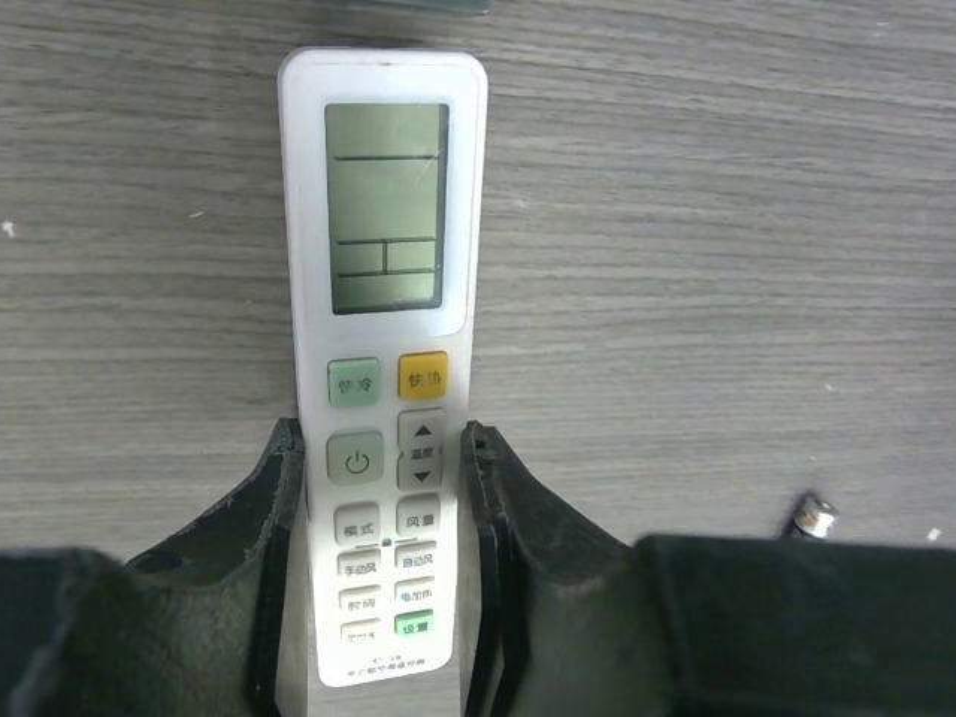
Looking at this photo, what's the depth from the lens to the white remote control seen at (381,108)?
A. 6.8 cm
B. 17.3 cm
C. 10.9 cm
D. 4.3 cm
C
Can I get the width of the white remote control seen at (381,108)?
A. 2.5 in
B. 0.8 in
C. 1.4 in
C
